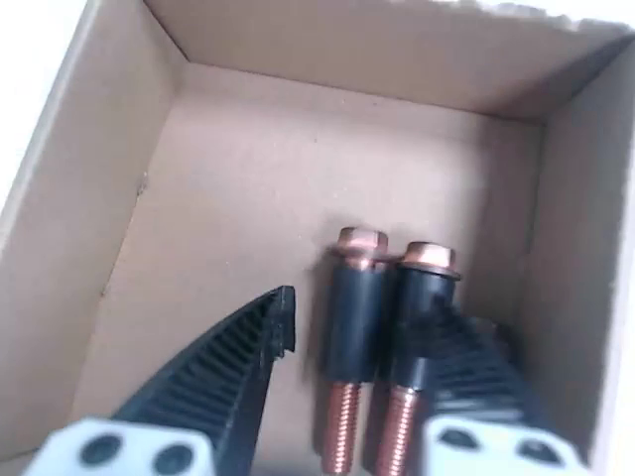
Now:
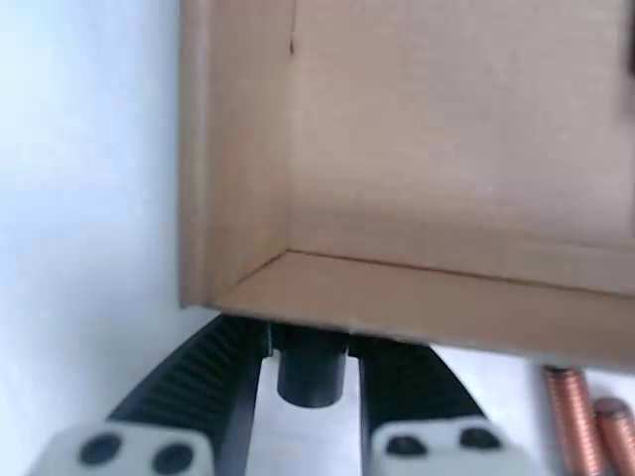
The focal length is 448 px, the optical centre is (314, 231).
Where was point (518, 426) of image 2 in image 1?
out of view
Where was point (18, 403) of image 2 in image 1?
out of view
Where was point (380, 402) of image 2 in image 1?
on the gripper
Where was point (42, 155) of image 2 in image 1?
out of view
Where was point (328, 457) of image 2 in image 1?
out of view
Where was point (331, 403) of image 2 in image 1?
out of view
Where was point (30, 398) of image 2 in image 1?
out of view
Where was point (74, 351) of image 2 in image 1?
out of view
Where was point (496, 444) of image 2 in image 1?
on the gripper
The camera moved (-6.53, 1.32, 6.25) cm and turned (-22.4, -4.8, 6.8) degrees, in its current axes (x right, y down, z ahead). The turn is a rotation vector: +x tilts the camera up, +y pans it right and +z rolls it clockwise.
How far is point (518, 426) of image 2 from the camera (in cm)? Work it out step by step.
In image 1: out of view, so can't triangulate
Depth by eye ≈ 12.4 cm
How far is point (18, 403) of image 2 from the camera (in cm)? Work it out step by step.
In image 1: out of view, so can't triangulate
Depth by eye ≈ 15.6 cm
